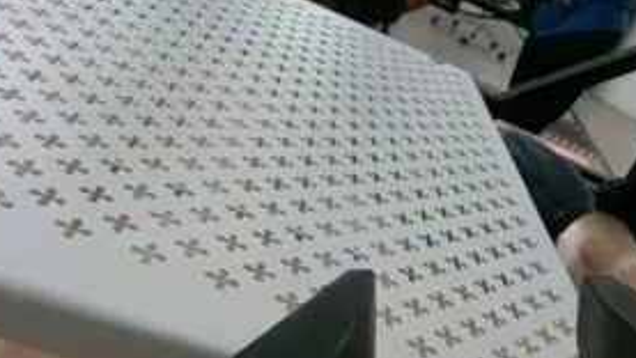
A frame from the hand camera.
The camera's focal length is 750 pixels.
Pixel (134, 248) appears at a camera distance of 15.2 centimetres.
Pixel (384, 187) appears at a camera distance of 21.7 centimetres.
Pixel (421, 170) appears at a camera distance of 23.9 centimetres.
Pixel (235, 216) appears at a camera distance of 17.3 centimetres.
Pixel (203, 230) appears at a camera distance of 16.4 centimetres.
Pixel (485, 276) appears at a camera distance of 20.2 centimetres.
